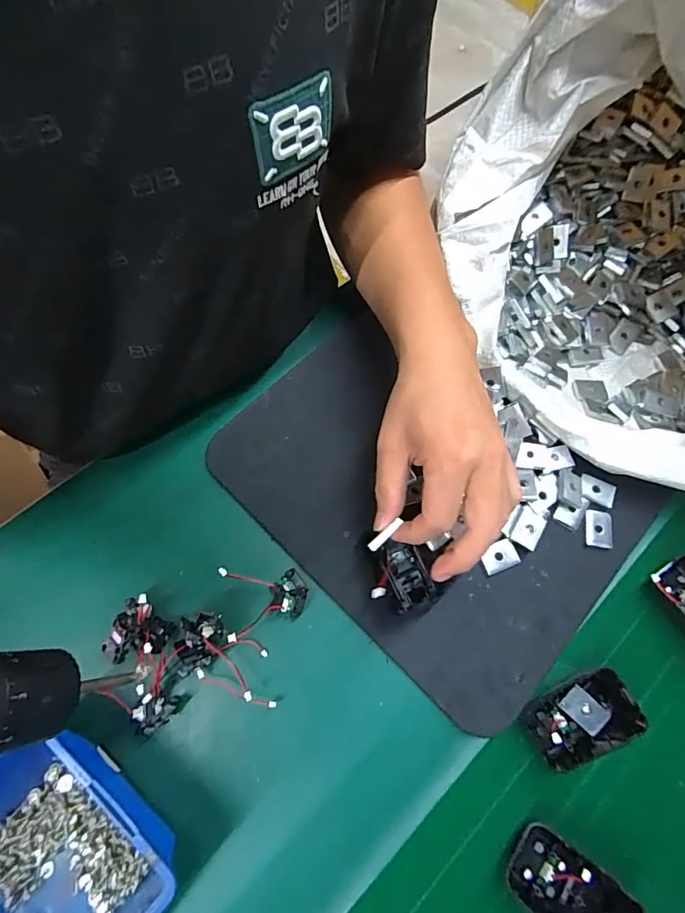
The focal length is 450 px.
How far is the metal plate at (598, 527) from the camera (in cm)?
35.6
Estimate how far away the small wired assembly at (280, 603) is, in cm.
32.6
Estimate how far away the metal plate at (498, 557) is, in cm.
34.2
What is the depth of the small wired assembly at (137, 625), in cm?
31.1
